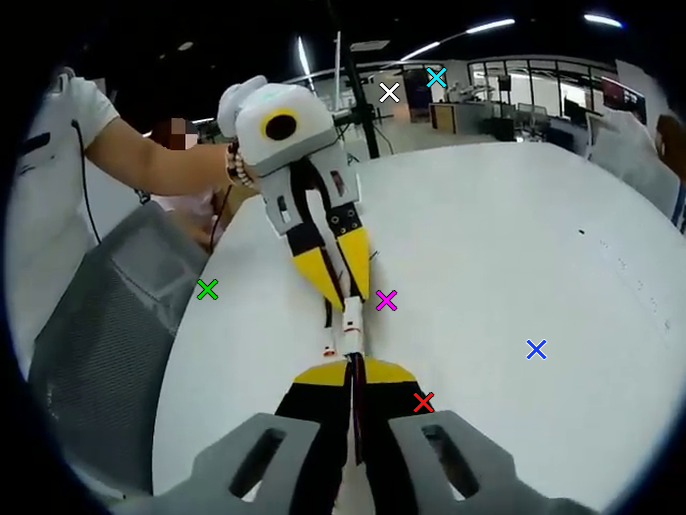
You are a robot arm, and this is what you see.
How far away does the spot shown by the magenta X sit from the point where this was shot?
0.206 m
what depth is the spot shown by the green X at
0.286 m
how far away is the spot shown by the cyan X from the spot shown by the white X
1.336 m
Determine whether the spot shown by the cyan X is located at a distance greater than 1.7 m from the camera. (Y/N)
Y
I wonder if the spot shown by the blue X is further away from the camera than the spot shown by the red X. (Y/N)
Y
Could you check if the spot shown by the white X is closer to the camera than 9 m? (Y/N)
Y
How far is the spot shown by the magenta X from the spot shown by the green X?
0.260 m
